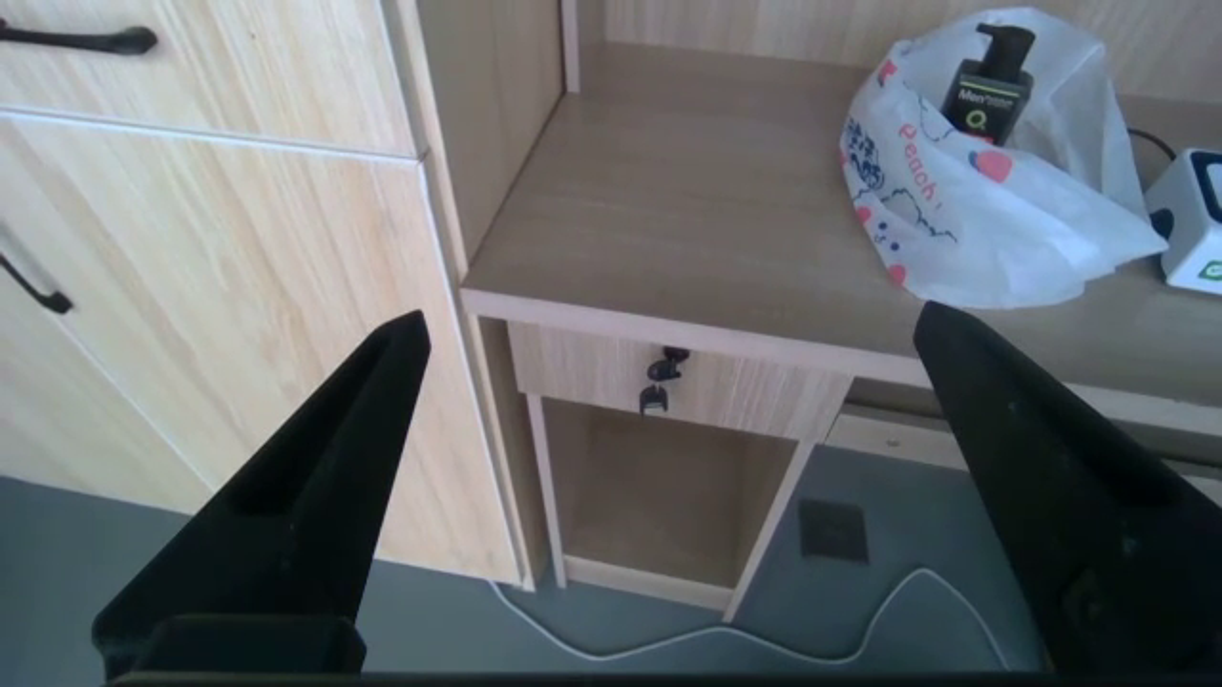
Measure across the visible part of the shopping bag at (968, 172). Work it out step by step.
Actual size ≈ 24.1 cm
Opposite edges: (854, 209), (1125, 123)
Apparent size = sqrt((1125 - 854)^2 + (209 - 123)^2) = 284 px
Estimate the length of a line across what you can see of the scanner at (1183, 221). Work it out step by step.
Actual size ≈ 11.2 cm
Opposite edges: (1183, 149), (1183, 289)
Apparent size = 289 - 149 = 140 px
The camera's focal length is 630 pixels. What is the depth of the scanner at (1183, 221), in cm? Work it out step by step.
Distance from the camera = focal length * actual size / apparent size = 630 * 11.2 / 140 = 50.4 cm
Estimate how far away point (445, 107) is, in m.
0.400
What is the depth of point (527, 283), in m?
0.476
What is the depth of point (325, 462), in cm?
8.9
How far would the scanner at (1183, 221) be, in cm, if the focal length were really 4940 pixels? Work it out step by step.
Distance from the camera = focal length * actual size / apparent size = 4940 * 11.2 / 140 = 395.2 cm
